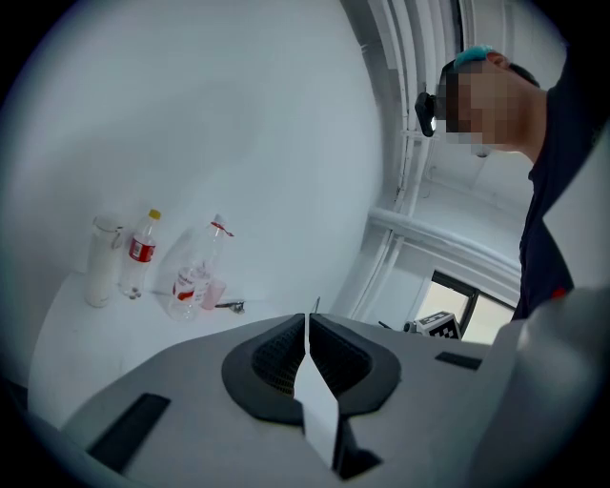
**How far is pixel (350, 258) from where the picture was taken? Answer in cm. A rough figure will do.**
189 centimeters

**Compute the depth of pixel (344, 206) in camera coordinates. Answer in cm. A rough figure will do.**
118 centimeters

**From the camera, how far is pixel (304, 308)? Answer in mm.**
1239 millimeters

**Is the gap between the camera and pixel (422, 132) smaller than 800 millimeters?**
nope

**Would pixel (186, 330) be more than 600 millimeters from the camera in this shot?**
nope

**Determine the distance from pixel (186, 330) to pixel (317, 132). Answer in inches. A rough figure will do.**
38 inches

